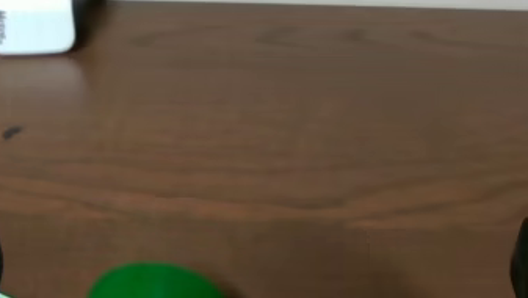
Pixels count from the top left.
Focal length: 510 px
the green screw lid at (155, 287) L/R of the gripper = left
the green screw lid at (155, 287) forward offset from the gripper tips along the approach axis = 7.9 centimetres
